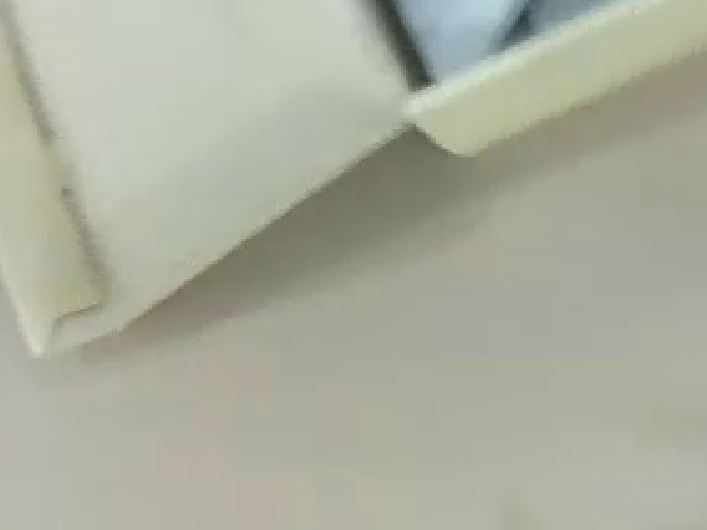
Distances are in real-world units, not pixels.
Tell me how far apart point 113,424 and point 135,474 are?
26 millimetres

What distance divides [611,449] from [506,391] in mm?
51

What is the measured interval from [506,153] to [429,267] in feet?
0.192

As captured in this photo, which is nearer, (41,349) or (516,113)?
(516,113)

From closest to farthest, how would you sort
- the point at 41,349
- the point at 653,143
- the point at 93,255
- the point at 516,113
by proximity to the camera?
the point at 516,113
the point at 653,143
the point at 41,349
the point at 93,255

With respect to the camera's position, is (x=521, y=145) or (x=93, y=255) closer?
(x=521, y=145)

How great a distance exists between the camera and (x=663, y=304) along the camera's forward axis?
35.8 centimetres

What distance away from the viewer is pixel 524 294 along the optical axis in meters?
0.373

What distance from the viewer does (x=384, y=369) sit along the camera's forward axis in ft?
1.278

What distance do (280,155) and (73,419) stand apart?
0.210 m

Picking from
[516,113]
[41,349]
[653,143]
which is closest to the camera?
[516,113]

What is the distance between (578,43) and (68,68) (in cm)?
25.1

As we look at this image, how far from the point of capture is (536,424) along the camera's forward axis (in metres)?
0.373

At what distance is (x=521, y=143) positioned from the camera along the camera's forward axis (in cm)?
37.2

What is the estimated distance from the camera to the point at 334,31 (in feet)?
0.887

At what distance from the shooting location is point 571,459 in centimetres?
36.9

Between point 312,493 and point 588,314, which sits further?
point 312,493

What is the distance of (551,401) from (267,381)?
12.6 cm

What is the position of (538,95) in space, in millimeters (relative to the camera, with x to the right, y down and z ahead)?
(64, -60, 308)

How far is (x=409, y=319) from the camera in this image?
1.267ft

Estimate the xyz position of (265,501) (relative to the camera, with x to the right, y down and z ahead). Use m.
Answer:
(-0.042, 0.108, 0.406)

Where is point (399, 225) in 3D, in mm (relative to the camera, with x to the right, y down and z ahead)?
(19, -17, 386)

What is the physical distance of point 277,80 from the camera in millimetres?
290
